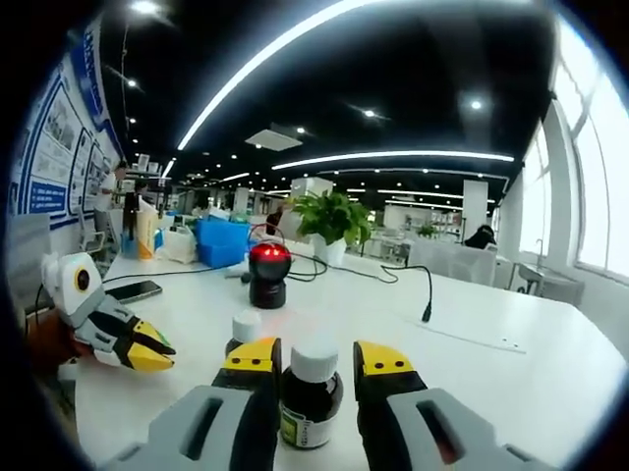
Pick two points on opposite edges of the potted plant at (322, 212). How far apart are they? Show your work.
True span: about 27.7 cm
Edge pixels: (306, 195), (351, 243)
Span in pixels = sqrt((351 - 306)^2 + (243 - 195)^2) = 66 px
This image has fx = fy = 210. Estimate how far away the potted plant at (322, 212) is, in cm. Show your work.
Distance from the camera = focal length * true span / span in pixels = 210 * 27.7 / 66 = 88.1 cm
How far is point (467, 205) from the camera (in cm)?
405.2
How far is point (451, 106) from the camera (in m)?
2.058
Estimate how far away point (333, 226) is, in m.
0.828
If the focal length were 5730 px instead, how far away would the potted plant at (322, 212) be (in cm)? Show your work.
Distance from the camera = focal length * true span / span in pixels = 5730 * 27.7 / 66 = 2404.9 cm
